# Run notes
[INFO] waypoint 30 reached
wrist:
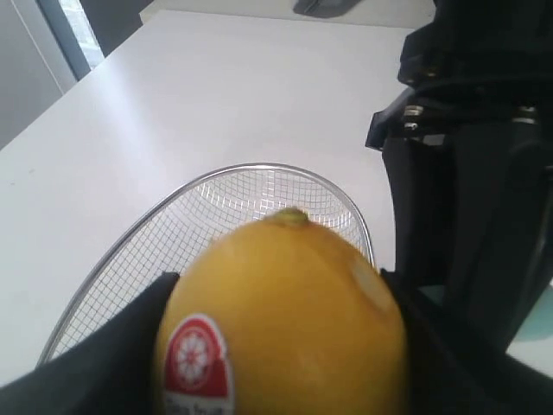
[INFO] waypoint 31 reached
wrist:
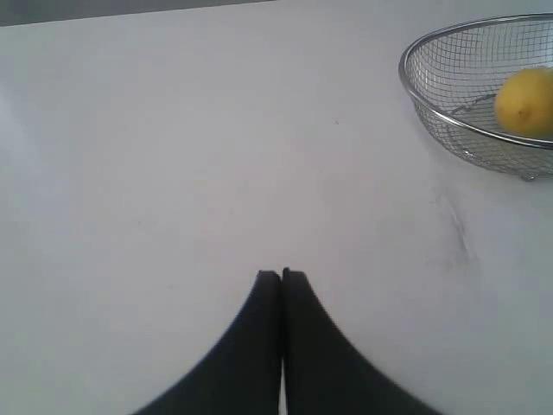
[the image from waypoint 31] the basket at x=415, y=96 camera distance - 322 mm.
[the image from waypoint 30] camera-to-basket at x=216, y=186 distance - 396 mm.
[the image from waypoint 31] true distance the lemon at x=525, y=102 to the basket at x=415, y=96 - 93 mm.
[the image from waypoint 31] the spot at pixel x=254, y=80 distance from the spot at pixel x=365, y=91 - 126 mm.
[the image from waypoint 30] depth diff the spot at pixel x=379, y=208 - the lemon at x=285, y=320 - 350 mm.
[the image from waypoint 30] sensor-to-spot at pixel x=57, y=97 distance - 1123 mm.
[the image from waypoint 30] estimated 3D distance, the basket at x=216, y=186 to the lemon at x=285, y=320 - 323 mm.
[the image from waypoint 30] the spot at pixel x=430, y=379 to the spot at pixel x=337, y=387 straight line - 19 mm.
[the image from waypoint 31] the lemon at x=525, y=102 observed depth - 338 mm.
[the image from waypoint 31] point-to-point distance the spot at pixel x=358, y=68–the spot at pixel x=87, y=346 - 401 mm.
